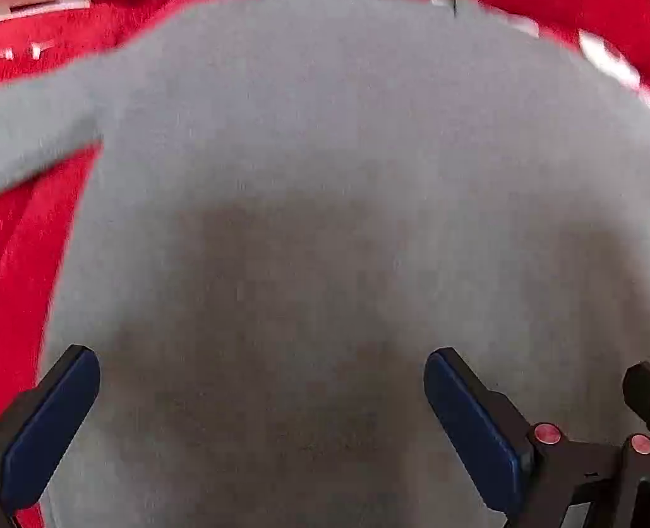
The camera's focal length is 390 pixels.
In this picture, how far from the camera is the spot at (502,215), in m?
0.181 m.
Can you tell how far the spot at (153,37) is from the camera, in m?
0.230 m.
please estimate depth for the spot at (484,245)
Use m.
0.173 m.
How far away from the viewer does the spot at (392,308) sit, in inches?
6.1 in.
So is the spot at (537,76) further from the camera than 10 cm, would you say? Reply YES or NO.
YES.
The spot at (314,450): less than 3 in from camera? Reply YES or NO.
NO.
